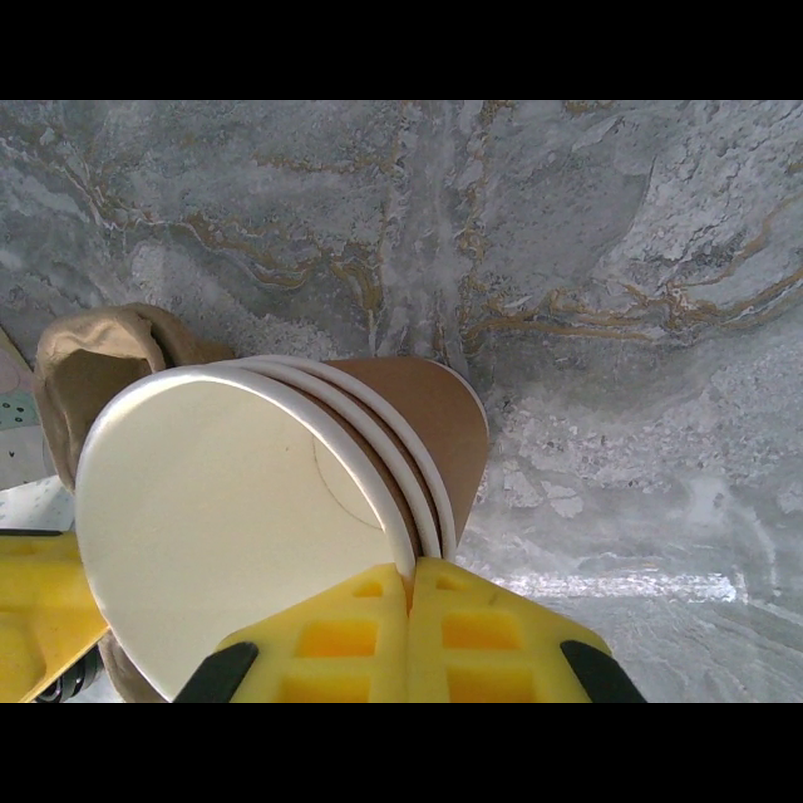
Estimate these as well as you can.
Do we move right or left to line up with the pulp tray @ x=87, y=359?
left
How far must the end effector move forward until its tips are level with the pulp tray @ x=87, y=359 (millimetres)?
163
